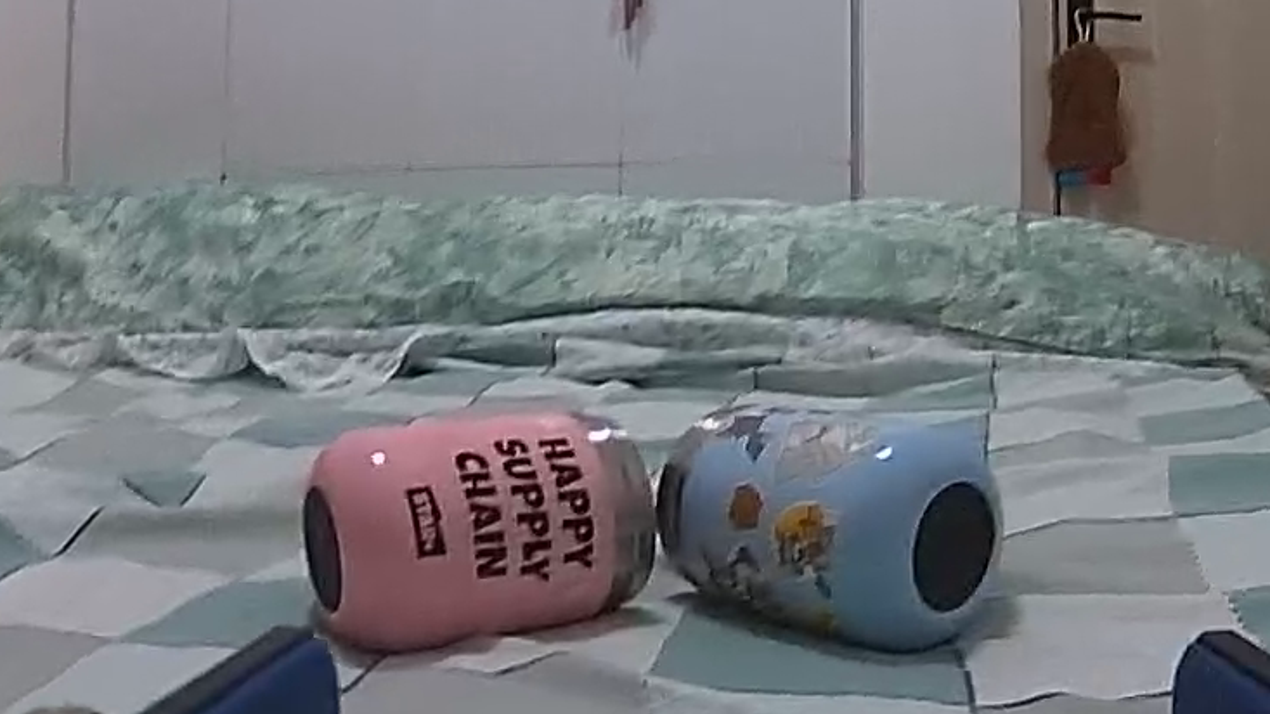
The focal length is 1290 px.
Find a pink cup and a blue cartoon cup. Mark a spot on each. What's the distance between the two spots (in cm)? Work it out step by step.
Pink cup: pixel (479, 512), depth ≈ 42.2 cm
Blue cartoon cup: pixel (837, 525), depth ≈ 41.7 cm
Offset in the image plane ≈ 11.9 cm
Depth offset = 42.2 − 41.7 = 0.5 cm
Total distance = √(offset in the image plane² + depth offset²) = √(11.9² + 0.5²) = 11.9 cm
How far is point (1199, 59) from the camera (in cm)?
219.8
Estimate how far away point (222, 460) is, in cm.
73.6
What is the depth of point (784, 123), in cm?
229.9
